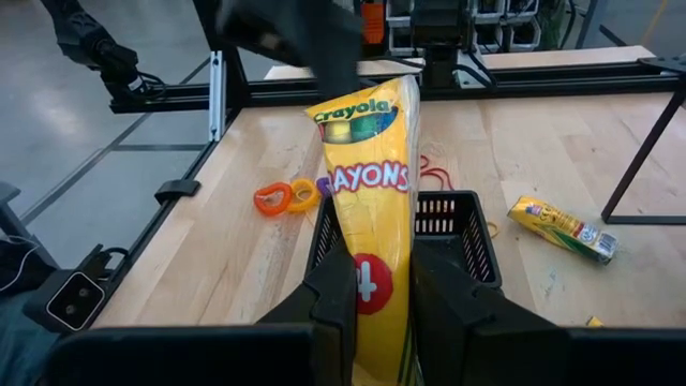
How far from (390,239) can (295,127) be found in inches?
20.12

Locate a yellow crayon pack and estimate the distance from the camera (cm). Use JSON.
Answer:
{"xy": [369, 183], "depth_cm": 9.5}

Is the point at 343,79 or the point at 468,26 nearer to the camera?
the point at 343,79

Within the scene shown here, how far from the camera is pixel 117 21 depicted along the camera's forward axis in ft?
12.30

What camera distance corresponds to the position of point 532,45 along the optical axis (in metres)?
1.99

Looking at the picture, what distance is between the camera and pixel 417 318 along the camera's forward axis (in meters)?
0.09

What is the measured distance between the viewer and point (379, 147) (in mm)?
99

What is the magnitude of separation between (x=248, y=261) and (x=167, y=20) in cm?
423.5

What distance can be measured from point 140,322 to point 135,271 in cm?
7.1

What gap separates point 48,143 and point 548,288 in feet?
9.91

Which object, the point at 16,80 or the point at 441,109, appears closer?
the point at 441,109

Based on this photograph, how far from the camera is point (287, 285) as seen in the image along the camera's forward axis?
34.9 centimetres

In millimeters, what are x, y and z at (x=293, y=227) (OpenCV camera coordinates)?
(-61, 39, 408)

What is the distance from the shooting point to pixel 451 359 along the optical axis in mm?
65

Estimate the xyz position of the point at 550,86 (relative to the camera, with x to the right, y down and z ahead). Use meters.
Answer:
(0.328, -0.172, 0.548)

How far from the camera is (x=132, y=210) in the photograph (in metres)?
1.71

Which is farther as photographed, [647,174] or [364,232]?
[647,174]

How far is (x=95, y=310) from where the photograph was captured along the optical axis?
34.3 centimetres
